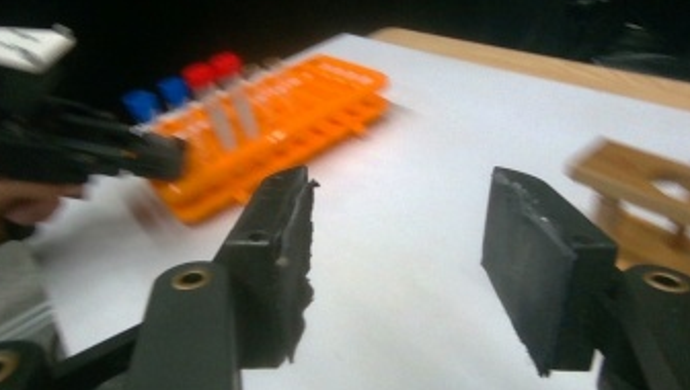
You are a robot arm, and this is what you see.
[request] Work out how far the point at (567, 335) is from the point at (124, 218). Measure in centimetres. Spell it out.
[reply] Forty-one centimetres
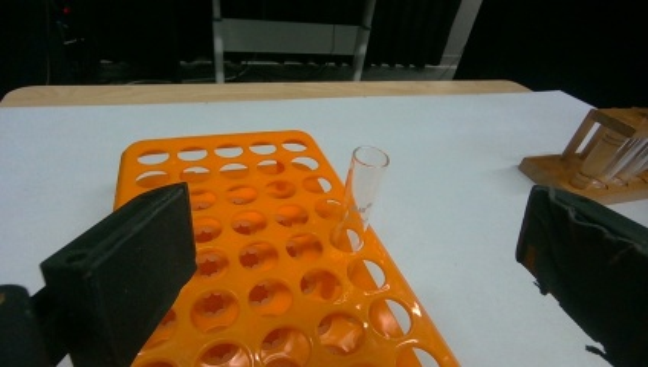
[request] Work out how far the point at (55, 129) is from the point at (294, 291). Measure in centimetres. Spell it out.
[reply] Twenty-eight centimetres
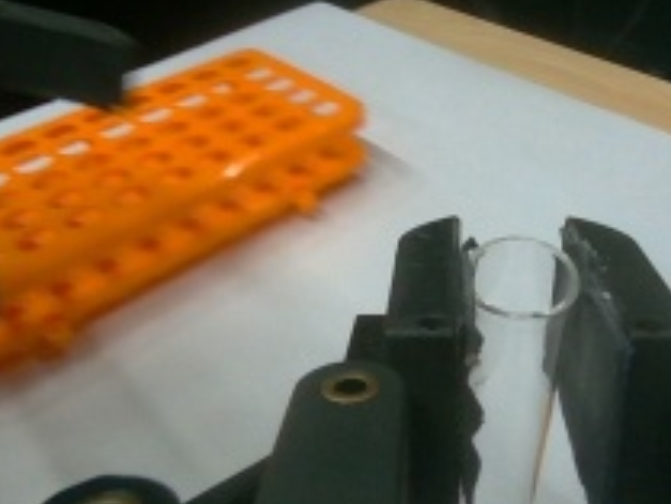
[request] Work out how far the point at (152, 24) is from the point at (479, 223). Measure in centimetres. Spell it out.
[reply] Ninety-five centimetres
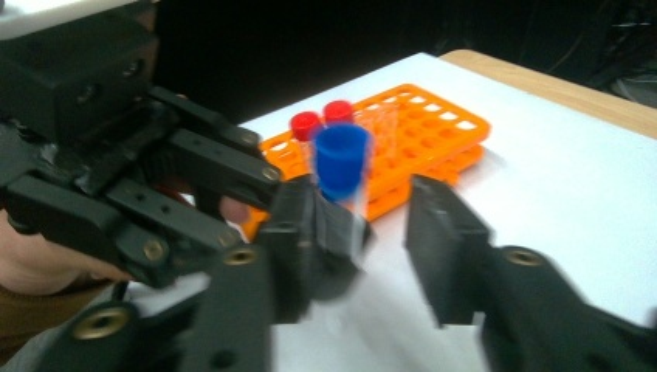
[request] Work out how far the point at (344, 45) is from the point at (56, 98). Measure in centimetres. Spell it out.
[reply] One hundred nineteen centimetres
